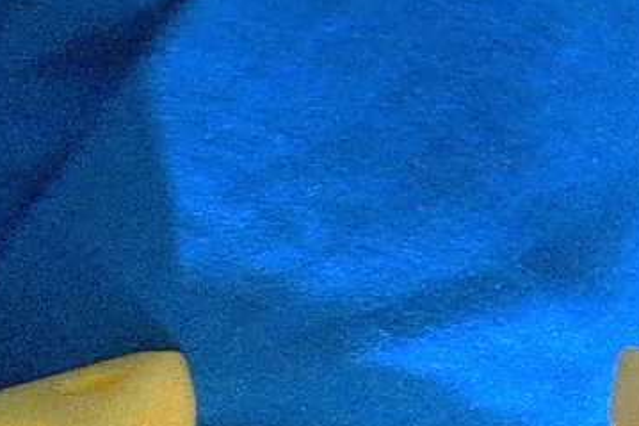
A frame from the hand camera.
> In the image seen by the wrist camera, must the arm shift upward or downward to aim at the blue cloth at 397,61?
up
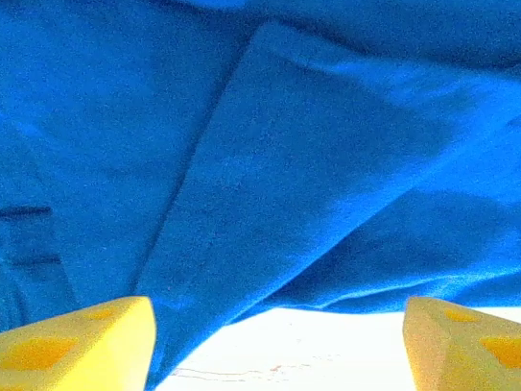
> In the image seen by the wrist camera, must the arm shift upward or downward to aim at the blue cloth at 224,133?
up
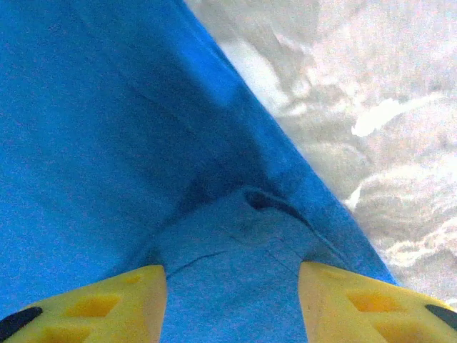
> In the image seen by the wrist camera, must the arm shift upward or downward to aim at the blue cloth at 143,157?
up
